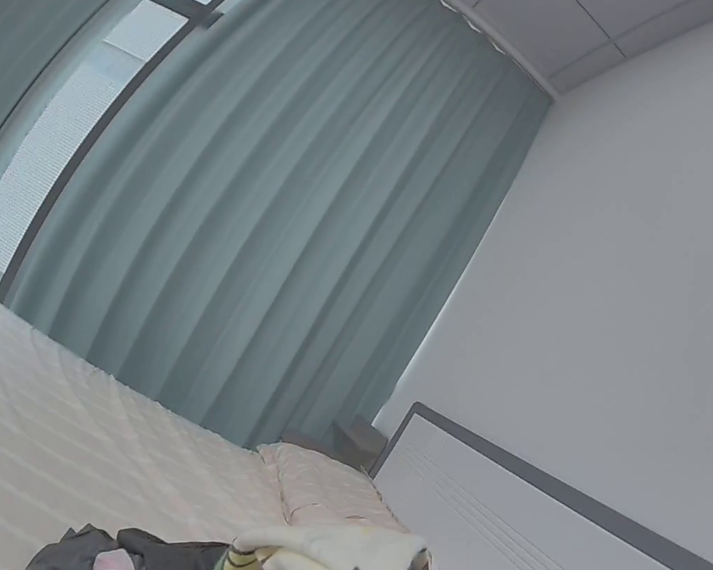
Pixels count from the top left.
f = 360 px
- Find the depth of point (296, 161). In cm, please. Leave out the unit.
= 158
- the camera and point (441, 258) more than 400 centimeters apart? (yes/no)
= no
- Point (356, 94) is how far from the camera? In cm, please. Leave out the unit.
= 168
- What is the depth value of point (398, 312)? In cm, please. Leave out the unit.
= 171
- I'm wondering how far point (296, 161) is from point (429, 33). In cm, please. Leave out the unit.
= 111
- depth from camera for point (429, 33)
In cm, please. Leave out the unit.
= 184
